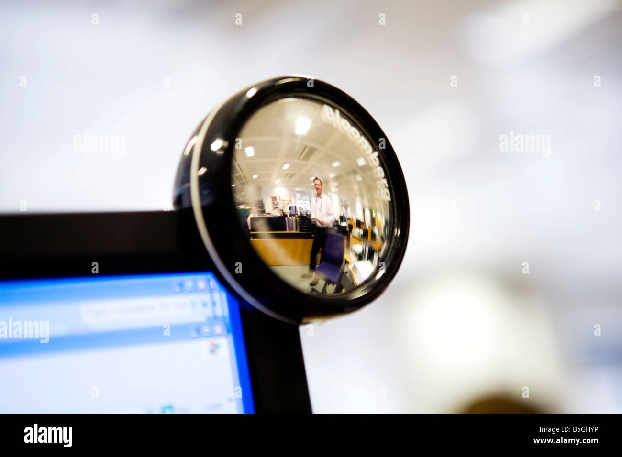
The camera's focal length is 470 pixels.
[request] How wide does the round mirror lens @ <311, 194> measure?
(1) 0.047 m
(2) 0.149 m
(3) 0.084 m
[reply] 1
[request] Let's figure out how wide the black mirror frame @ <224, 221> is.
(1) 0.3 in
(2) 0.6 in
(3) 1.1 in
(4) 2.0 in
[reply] 4
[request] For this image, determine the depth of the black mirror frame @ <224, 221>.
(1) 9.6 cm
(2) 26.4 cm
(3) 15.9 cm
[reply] 1
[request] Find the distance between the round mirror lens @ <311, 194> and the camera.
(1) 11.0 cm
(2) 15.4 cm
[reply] 1
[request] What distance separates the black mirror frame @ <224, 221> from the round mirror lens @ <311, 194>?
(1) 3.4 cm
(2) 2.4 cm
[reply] 2
